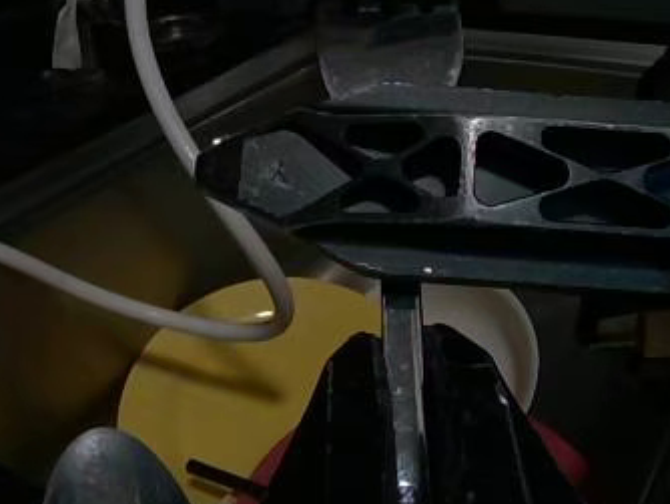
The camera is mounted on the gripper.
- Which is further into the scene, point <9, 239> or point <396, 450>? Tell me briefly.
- Point <9, 239>, I'd say.
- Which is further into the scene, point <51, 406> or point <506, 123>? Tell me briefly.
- Point <51, 406>, I'd say.
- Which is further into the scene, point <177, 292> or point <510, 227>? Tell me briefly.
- Point <177, 292>, I'd say.
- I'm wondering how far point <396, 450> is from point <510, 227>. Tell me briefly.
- Somewhere around 3.6 centimetres.
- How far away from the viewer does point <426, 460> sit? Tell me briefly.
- 9.2 centimetres.
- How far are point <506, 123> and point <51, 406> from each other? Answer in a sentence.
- They're about 43.6 centimetres apart.
